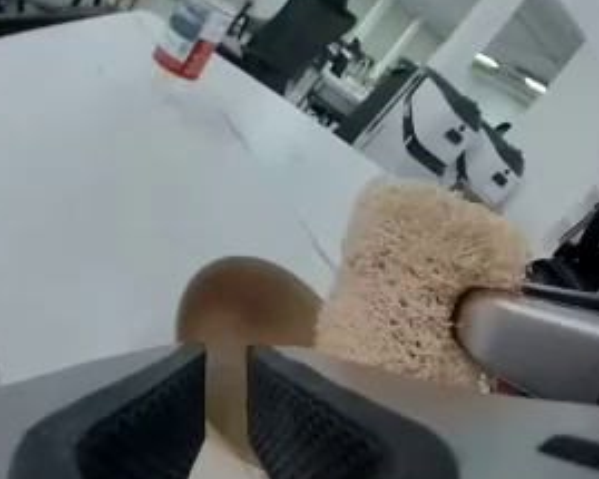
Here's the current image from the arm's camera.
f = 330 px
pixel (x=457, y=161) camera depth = 2386 millimeters
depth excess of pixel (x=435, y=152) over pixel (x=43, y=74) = 1911 millimeters
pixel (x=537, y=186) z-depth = 2480 millimeters
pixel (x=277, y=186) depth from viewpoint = 391 millimeters
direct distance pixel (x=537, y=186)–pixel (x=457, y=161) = 759 millimeters
